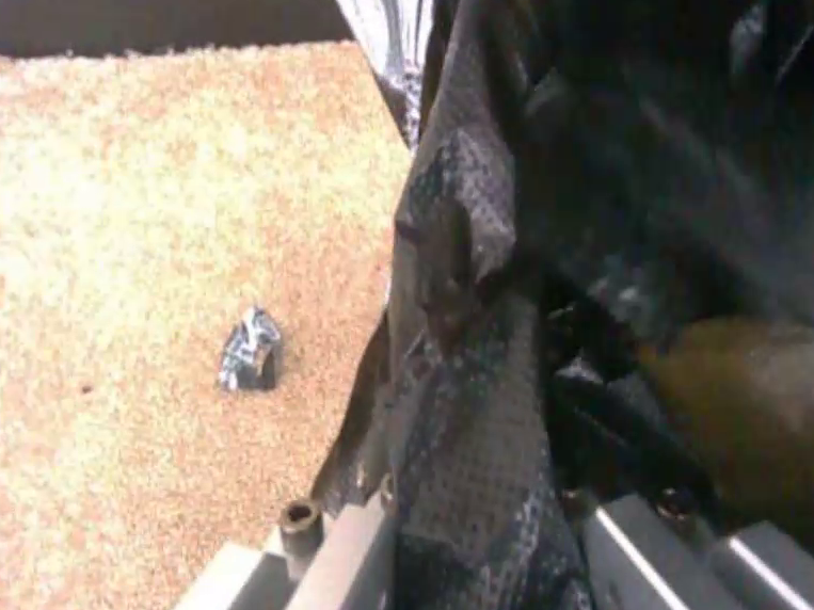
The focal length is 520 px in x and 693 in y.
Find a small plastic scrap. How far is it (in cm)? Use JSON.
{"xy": [252, 349], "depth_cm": 33.4}
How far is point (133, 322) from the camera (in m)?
0.328
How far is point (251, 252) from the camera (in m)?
0.355
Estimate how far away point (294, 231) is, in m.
0.364
